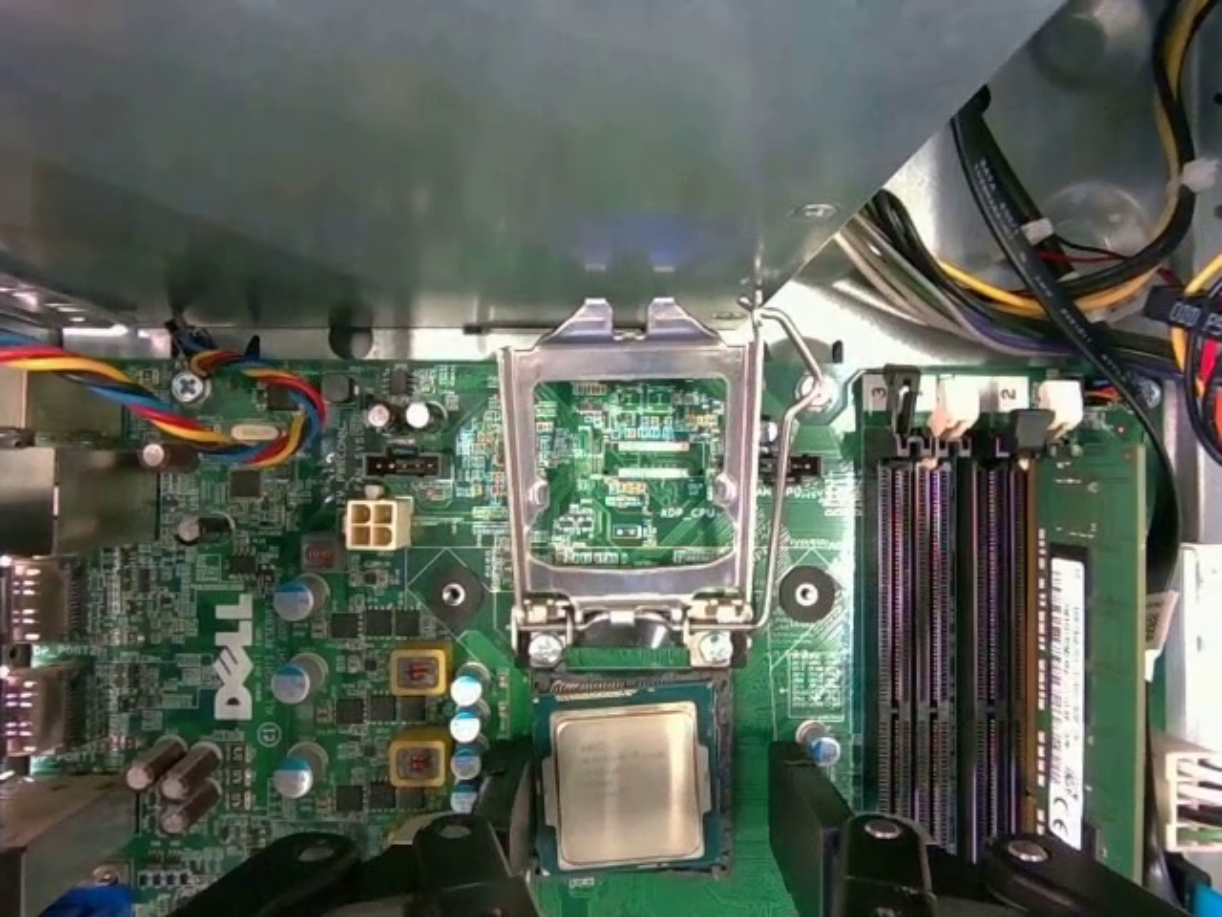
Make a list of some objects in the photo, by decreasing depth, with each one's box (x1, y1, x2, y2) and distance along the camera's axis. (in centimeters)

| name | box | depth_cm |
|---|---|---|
| metal screw | [699, 630, 733, 665] | 16.1 |
| metal screw | [527, 632, 565, 669] | 16.0 |
| metal screw | [170, 371, 210, 405] | 15.8 |
| cylindrical capacitor | [451, 781, 479, 814] | 15.6 |
| metal CPU socket bracket | [498, 300, 762, 665] | 15.6 |
| cylindrical capacitor | [451, 743, 483, 781] | 15.3 |
| cylindrical capacitor | [273, 741, 328, 800] | 15.2 |
| cylindrical capacitor | [449, 661, 491, 707] | 15.2 |
| cylindrical capacitor | [449, 701, 489, 743] | 15.2 |
| cylindrical capacitor | [273, 573, 330, 623] | 15.1 |
| cylindrical capacitor | [126, 736, 187, 793] | 15.1 |
| cylindrical capacitor | [271, 653, 328, 705] | 15.1 |
| cylindrical capacitor | [160, 743, 221, 802] | 14.9 |
| cylindrical capacitor | [365, 401, 395, 432] | 14.8 |
| cylindrical capacitor | [139, 441, 200, 474] | 14.8 |
| cylindrical capacitor | [403, 401, 447, 432] | 14.8 |
| cylindrical capacitor | [160, 779, 221, 835] | 14.6 |
| metal screw | [865, 820, 903, 841] | 11.0 |
| metal screw | [1006, 839, 1048, 864] | 10.2 |
| multicolored wire bundle | [0, 332, 327, 468] | 9.1 |

